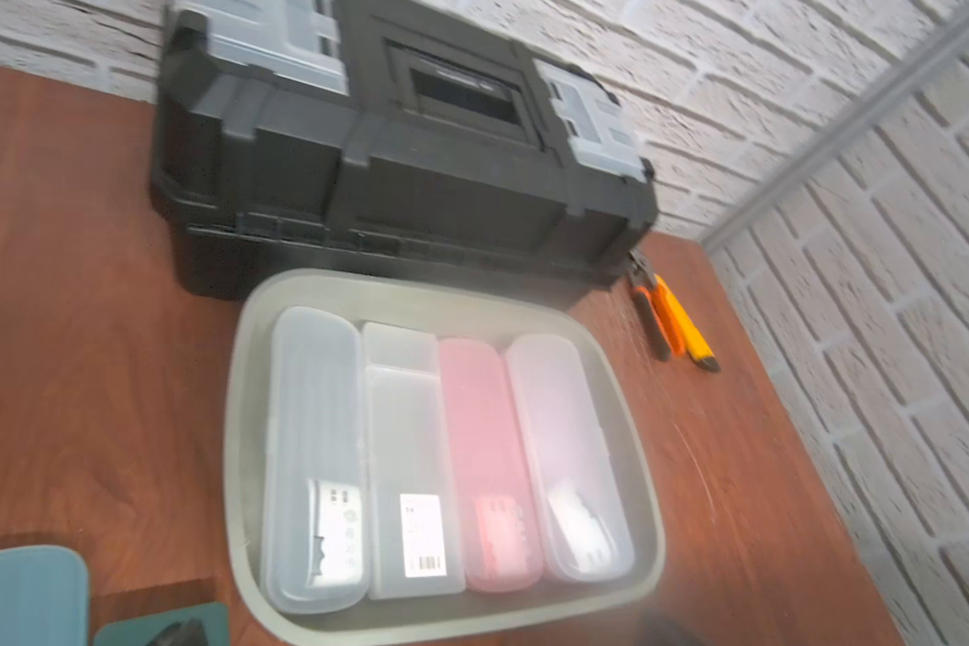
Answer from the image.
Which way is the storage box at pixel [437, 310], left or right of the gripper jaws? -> right
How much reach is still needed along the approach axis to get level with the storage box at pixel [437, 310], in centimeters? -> 35.4
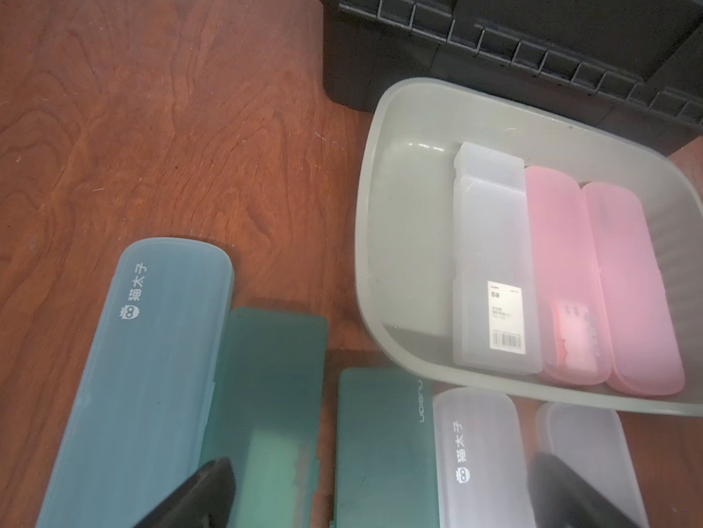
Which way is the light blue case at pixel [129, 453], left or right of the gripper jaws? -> left
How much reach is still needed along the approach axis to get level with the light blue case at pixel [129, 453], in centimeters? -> 6.6
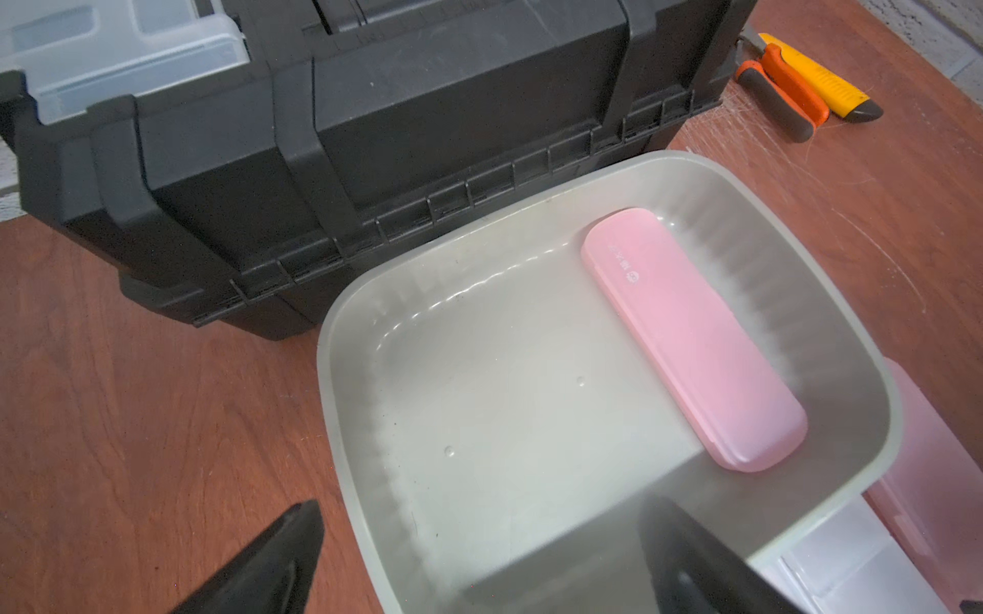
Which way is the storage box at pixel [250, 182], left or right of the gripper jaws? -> left
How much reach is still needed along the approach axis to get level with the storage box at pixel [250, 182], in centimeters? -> 10.2
